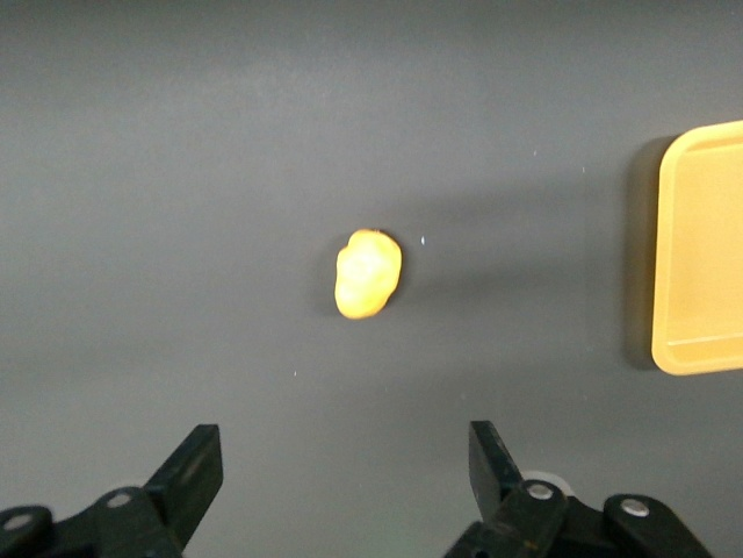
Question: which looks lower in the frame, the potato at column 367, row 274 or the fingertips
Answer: The fingertips

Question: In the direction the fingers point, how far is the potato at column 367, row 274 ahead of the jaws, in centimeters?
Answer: Approx. 28.5 cm

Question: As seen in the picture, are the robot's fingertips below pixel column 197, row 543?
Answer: No

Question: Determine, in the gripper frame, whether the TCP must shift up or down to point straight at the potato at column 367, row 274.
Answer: Up

